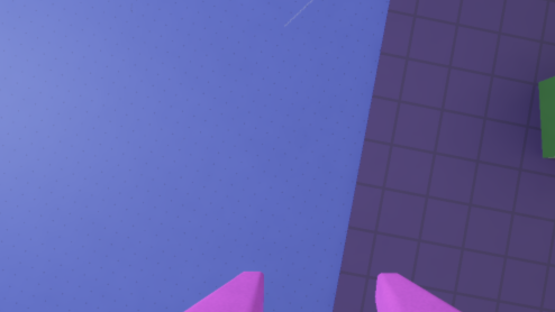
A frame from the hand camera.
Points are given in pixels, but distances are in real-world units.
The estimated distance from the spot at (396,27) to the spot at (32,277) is 30.0 centimeters.
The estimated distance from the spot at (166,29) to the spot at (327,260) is 19.3 centimeters.
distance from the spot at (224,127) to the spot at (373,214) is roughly 11.9 centimeters
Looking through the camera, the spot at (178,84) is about 38.9 centimeters away.
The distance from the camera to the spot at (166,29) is 39.1 centimeters.
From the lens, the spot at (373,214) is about 38.5 centimeters away.
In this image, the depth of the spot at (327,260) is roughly 38.5 centimeters.
